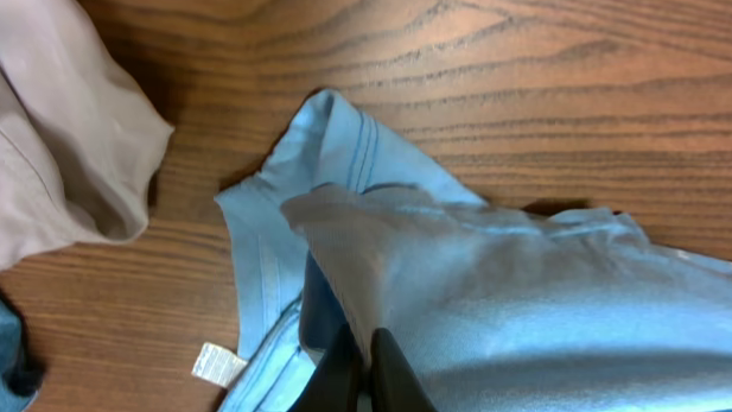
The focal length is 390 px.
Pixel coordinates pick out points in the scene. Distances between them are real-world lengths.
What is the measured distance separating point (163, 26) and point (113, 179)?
69 millimetres

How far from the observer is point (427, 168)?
0.193 meters

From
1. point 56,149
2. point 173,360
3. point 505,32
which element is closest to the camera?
point 56,149

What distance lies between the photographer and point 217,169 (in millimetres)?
187

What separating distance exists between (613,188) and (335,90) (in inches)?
6.22

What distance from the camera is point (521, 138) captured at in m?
0.194

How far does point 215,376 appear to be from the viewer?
0.231 m

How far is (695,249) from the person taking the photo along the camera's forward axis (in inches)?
8.90

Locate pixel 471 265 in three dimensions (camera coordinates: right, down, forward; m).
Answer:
(0.054, 0.030, 0.197)

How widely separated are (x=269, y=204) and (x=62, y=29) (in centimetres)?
10.1

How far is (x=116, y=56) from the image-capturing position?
16.6 cm

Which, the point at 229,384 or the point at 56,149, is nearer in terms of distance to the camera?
the point at 56,149

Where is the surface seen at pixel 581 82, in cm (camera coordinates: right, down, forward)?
(10.5, -6.0, 18.6)

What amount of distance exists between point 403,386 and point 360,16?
0.155 meters

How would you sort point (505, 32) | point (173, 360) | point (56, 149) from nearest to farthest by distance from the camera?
point (56, 149) → point (505, 32) → point (173, 360)

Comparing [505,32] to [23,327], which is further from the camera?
[23,327]

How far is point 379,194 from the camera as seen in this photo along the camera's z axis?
0.194 meters

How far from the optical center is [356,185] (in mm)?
192

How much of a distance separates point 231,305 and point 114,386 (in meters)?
0.093

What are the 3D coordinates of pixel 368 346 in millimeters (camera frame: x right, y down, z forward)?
(0, 29, 81)

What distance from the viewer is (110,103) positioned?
0.468 feet

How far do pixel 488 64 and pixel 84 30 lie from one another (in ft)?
0.529

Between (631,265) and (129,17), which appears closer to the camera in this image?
(129,17)
